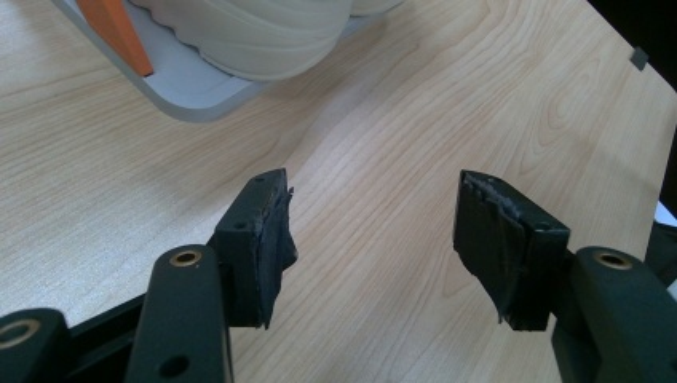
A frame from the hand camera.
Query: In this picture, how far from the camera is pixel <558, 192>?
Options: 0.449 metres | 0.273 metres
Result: 0.273 metres
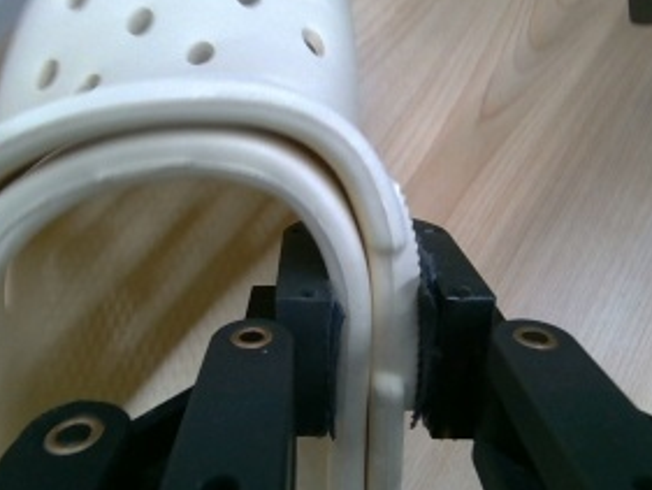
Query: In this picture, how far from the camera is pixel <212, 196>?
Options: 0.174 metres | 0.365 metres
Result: 0.174 metres
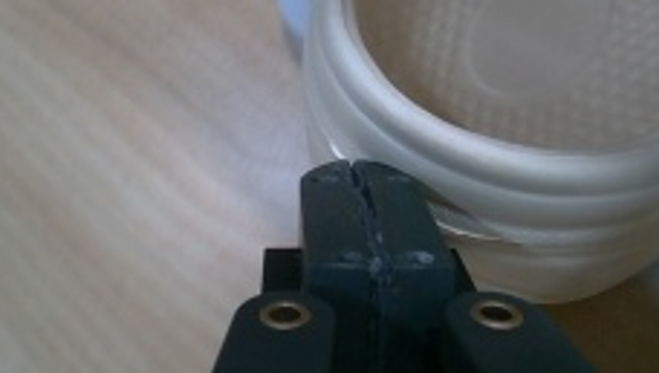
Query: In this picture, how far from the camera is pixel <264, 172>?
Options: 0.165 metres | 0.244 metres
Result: 0.165 metres
